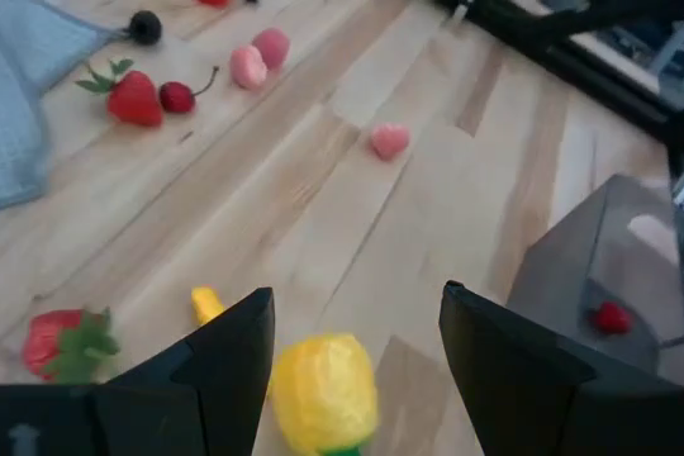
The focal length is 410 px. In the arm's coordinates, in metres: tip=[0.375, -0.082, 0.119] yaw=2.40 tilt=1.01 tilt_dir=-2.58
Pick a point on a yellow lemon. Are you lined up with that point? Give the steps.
Yellow lemon: pixel (323, 390)
Where the gripper would land, going straight down: (244, 402)
Gap right in the image ≈ 0.023 m
Gap up in the image ≈ -0.003 m
Image right, in the arm's axes = (cos(yaw), sin(yaw)) = (cos(2.40), sin(2.40)) = (-0.737, 0.675)
Image up, in the arm's axes = (-sin(yaw), cos(yaw)) = (-0.675, -0.737)
Move = gap right × image right + gap up × image up = 0.023 × (-0.737, 0.675) + (-0.003) × (-0.675, -0.737) = (-0.015, 0.018) m
Target = tip + move = (0.375, -0.082) + (-0.015, 0.018) = (0.360, -0.064) m
Distance to move = √((-0.015)² + 0.018²) = 0.023 m
Lined up (within 0.02 m)? 0.023 ≥ 0.02, so no
